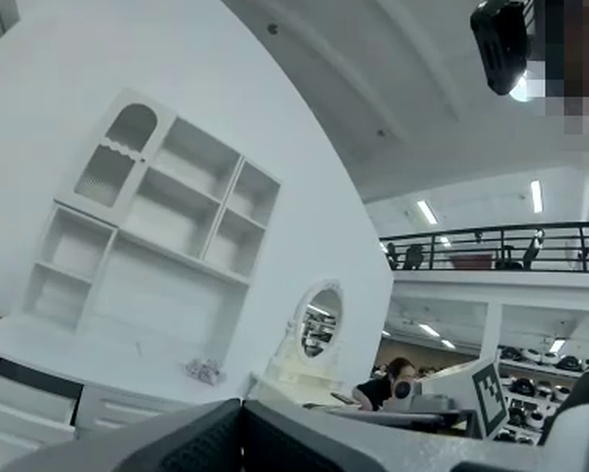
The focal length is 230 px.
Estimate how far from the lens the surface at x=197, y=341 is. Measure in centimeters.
118cm
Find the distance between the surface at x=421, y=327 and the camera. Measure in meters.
5.88m
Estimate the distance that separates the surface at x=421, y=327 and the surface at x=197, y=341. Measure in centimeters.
639cm
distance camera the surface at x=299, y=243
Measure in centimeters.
179cm
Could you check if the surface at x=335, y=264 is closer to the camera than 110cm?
no
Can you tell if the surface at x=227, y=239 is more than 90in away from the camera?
no
